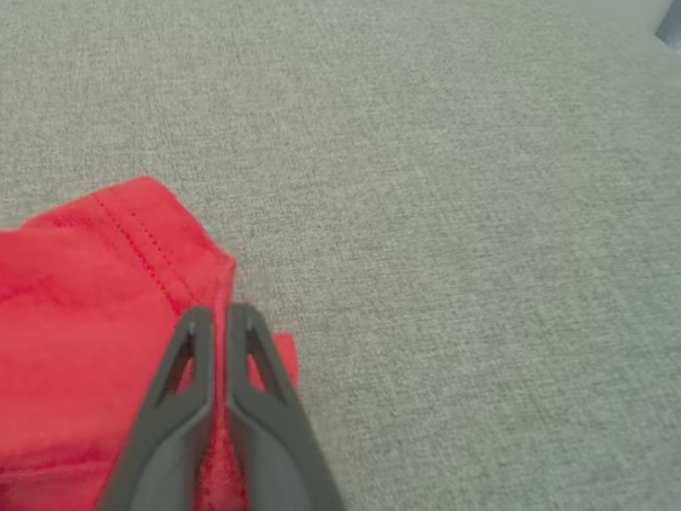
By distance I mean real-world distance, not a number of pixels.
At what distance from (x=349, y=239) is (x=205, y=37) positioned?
0.419 ft

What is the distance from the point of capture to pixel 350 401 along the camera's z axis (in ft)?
0.48

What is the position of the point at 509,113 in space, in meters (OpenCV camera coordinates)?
(0.063, -0.055, 0.240)

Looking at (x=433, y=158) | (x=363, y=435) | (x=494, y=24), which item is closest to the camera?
(x=363, y=435)

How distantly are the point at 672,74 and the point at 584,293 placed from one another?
0.522 feet

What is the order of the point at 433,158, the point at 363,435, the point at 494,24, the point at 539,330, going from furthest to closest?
the point at 494,24 > the point at 433,158 > the point at 539,330 > the point at 363,435

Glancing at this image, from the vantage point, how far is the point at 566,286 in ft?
0.61

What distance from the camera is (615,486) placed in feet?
0.49

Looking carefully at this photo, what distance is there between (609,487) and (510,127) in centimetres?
13.5

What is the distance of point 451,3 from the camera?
0.30m

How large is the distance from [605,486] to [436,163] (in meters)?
0.11

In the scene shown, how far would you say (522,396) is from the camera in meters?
0.16

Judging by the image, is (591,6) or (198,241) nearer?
(198,241)

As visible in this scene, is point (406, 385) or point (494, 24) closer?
point (406, 385)

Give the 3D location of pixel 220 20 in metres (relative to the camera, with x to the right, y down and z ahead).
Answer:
(-0.055, -0.109, 0.255)

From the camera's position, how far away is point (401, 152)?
212mm

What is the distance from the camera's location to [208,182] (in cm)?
18.4

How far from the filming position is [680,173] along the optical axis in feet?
0.77

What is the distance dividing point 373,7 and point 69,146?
169 mm

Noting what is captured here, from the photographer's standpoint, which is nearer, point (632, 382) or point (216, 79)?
point (632, 382)

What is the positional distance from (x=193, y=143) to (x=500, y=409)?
0.13 meters

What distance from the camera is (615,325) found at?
0.593 feet

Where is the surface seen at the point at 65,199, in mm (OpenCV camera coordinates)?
(-89, -19, 167)
